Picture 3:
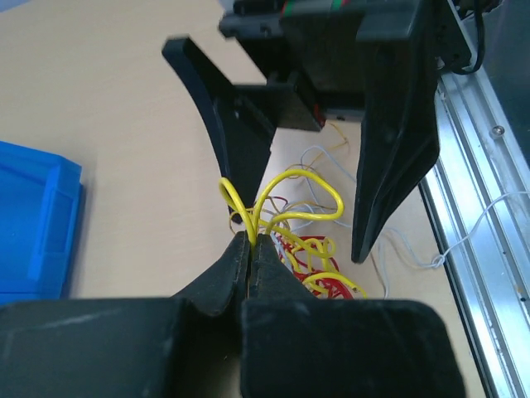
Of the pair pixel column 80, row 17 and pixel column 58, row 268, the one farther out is pixel column 80, row 17.
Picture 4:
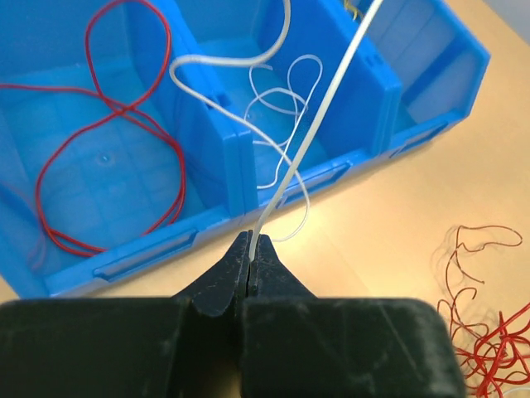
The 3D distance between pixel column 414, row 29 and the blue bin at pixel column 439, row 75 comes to 0.063 meters.
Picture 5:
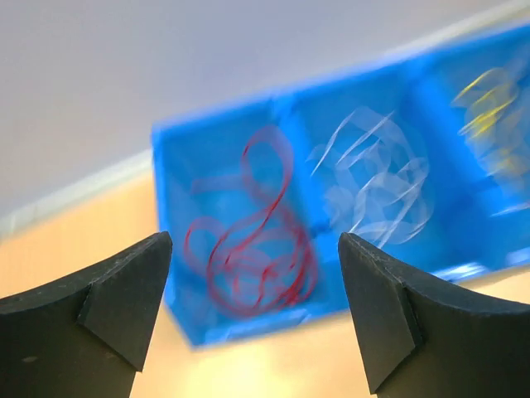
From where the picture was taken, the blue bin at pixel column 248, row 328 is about 0.325 meters away.
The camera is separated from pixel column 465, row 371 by 0.061 meters.
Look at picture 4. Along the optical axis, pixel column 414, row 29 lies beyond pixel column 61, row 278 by 0.177 meters.
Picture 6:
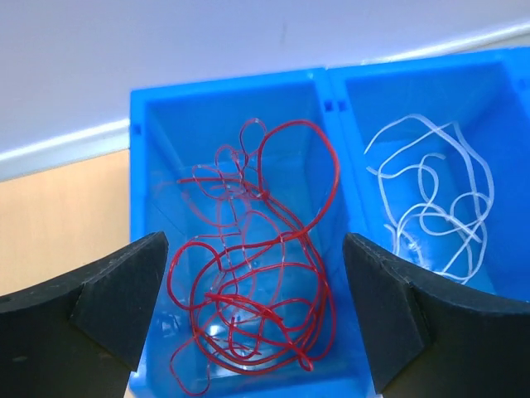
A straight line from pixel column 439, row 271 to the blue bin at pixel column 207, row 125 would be 0.252 meters long.
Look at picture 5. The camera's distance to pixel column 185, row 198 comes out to 0.422 meters.
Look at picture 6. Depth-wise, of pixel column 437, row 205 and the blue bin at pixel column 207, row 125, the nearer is the blue bin at pixel column 207, row 125.
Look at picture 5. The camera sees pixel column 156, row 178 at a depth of 0.366 meters.
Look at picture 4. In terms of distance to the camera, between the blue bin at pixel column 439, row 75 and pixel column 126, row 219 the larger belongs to the blue bin at pixel column 439, row 75.
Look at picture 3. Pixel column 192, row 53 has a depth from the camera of 0.174 meters.
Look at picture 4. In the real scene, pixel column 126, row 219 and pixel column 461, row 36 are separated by 0.387 meters, point to point.
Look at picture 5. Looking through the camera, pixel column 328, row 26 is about 0.438 meters away.
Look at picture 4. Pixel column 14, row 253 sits 0.174 meters from the camera.
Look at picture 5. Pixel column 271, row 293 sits 0.389 meters from the camera.
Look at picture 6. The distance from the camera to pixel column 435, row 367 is 0.072 meters.
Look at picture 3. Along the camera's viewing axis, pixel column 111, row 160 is 0.418 meters out.
